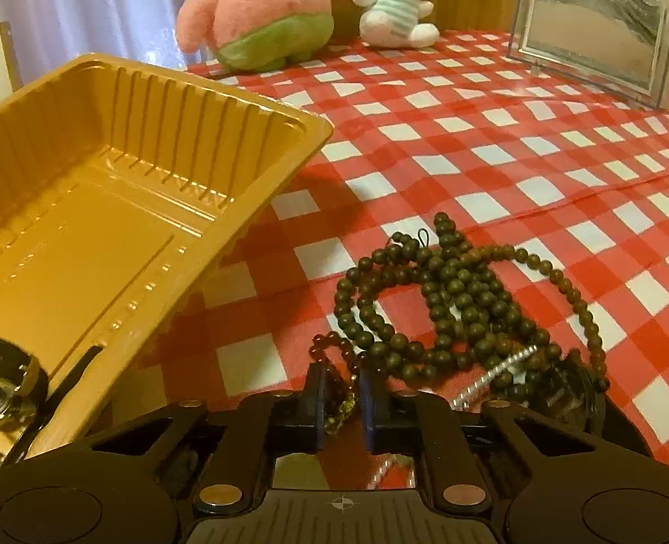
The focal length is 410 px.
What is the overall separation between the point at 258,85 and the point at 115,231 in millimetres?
261

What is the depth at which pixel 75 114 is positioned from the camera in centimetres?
24.6

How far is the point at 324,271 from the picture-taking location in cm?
22.0

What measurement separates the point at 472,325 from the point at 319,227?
0.11 m

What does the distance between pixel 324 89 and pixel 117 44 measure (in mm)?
1154

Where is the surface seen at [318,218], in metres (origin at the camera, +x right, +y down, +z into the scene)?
(-0.010, -0.032, 0.253)

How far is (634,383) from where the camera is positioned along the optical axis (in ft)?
0.51

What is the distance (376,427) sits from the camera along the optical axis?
0.09 m

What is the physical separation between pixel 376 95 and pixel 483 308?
274mm

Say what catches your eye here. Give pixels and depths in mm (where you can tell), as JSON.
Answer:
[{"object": "pale pearl-like strand", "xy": [473, 392]}, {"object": "tray", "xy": [81, 203], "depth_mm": 238}, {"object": "small dark-red bead bracelet", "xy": [335, 351]}]

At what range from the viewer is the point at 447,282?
0.19 metres

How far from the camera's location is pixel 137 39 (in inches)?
43.61

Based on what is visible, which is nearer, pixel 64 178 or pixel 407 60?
pixel 64 178

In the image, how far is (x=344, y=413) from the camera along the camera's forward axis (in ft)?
0.50

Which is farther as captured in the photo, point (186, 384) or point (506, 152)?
point (506, 152)

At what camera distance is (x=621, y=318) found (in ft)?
0.59

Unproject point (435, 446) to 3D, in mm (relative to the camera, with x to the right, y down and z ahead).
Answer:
(18, 32, 69)
